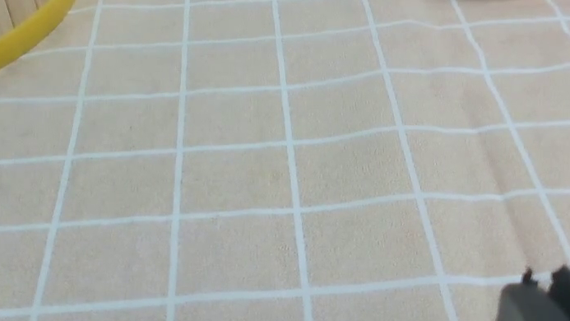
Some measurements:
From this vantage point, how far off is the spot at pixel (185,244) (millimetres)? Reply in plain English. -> Close to 284 millimeters.
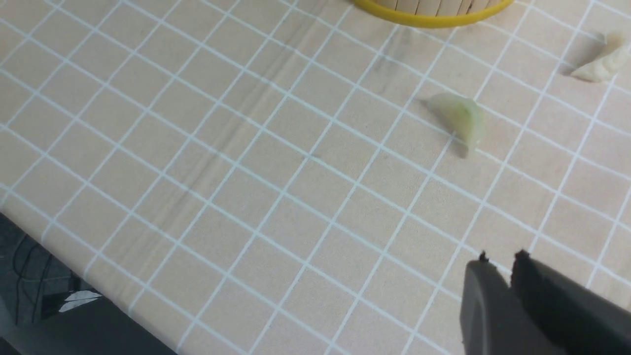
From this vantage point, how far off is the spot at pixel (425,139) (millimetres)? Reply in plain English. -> Close to 389 millimeters.
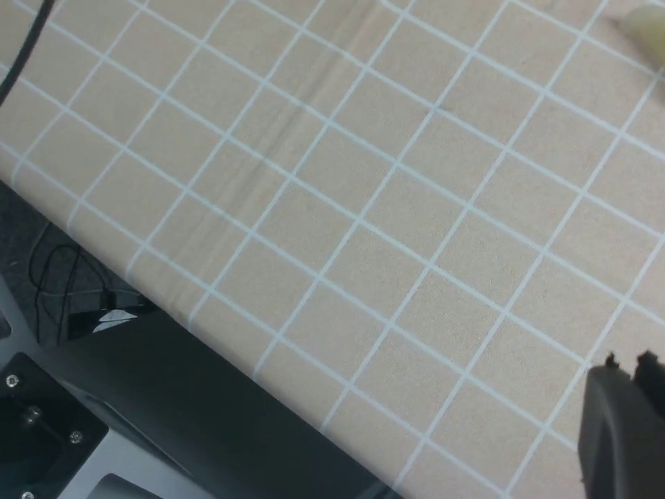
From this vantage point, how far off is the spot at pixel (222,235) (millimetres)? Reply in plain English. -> Close to 373 millimeters.
